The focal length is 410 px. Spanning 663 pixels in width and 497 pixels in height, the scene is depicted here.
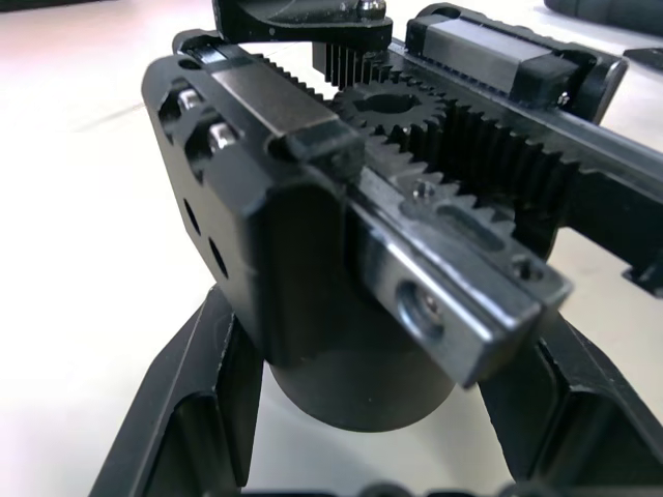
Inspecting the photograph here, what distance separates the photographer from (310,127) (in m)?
0.060

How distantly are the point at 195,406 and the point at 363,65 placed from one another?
0.230 ft

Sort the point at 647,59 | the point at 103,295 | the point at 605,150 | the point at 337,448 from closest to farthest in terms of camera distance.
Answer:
the point at 605,150, the point at 337,448, the point at 103,295, the point at 647,59

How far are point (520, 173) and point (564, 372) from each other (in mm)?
32

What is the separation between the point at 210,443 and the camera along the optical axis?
0.063m

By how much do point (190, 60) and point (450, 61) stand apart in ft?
0.154

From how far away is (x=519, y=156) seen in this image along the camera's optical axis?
0.064 metres

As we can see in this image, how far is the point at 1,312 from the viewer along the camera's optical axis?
123mm

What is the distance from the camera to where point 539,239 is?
0.222 feet

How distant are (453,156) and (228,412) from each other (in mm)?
57

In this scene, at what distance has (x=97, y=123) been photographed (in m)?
0.216

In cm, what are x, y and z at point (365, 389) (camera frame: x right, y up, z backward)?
(0.7, -2.9, -8.2)

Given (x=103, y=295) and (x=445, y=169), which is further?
(x=103, y=295)

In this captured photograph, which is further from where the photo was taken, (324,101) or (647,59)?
(647,59)

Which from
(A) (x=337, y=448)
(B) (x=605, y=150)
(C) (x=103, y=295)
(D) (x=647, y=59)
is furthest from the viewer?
(D) (x=647, y=59)

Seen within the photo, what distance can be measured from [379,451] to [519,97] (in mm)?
76

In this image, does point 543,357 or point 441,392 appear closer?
point 543,357

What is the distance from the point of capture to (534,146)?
0.200ft

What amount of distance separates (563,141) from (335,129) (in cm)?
3.5

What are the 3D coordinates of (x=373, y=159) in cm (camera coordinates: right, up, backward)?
(0.6, 1.3, -6.1)

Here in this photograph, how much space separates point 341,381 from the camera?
0.081 m

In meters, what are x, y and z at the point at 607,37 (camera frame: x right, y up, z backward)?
(0.231, 0.174, -0.337)

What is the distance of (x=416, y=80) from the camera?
7.5 cm
